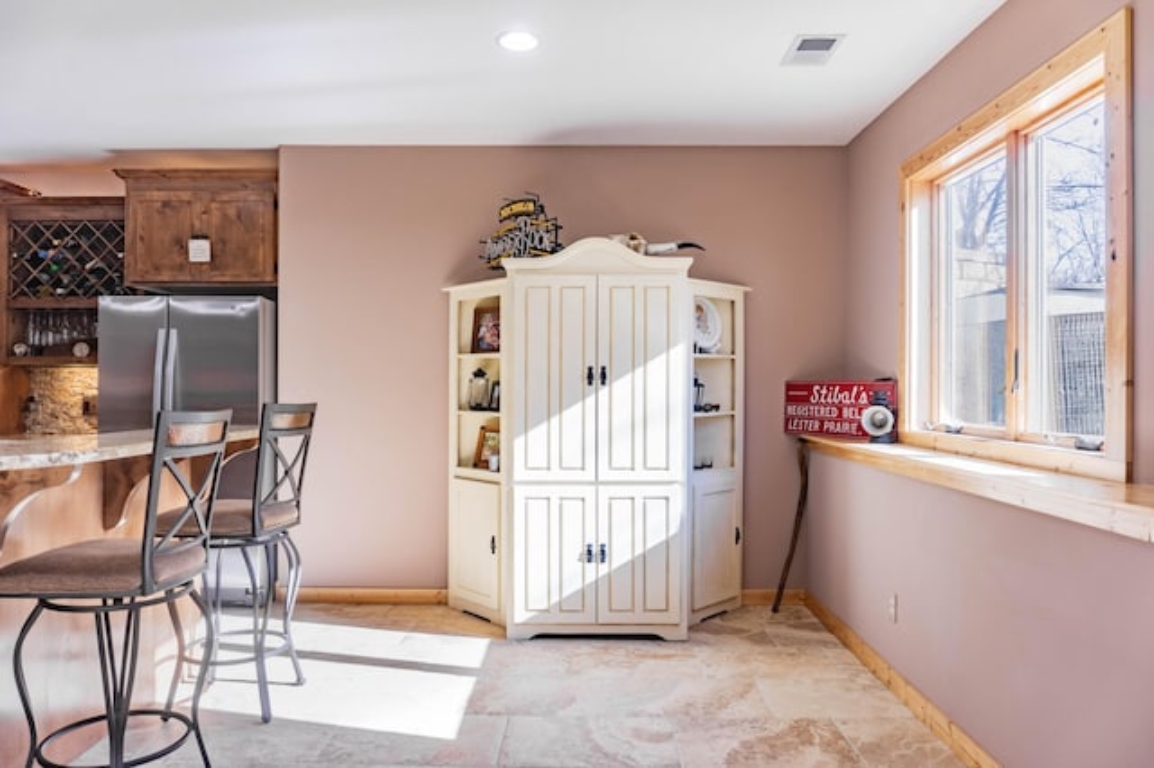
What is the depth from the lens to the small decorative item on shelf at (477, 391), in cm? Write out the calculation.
Edges: (479, 367), (478, 410)
Physical span across the line of sight ≈ 24.5 cm
Apparent span = √((479 - 478)² + (410 - 367)²) = 43 px
Focal length ≈ 750 px
Distance from the camera = focal length × physical span / apparent span = 750 × 24.5 / 43 = 427.3 cm
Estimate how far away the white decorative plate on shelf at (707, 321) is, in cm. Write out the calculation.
Edges: (707, 297), (705, 353)
Physical span across the line of sight ≈ 31.1 cm
Apparent span = √((707 - 705)² + (353 - 297)²) = 56 px
Distance from the camera = focal length × physical span / apparent span = 750 × 31.1 / 56 = 416.5 cm
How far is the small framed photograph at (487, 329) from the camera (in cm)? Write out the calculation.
Edges: (486, 307), (486, 352)
Physical span across the line of sight ≈ 25.5 cm
Apparent span = 352 - 307 = 45 px
Distance from the camera = focal length × physical span / apparent span = 750 × 25.5 / 45 = 425.0 cm
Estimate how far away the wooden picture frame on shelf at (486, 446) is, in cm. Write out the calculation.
Edges: (490, 428), (485, 469)
Physical span across the line of sight ≈ 23.0 cm
Apparent span = √((490 - 485)² + (469 - 428)²) = 41 px
Distance from the camera = focal length × physical span / apparent span = 750 × 23.0 / 41 = 420.7 cm
